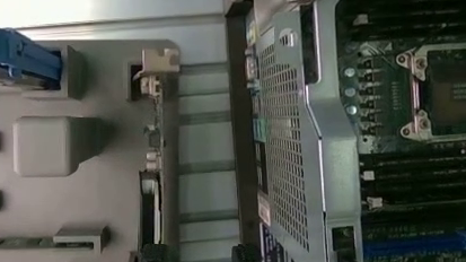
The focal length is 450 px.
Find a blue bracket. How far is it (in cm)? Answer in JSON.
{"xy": [7, 49], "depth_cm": 20.6}
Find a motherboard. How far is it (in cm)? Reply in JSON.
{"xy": [440, 52], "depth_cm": 34.2}
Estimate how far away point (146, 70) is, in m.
0.235
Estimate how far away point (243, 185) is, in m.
0.343
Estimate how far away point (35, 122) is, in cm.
21.3
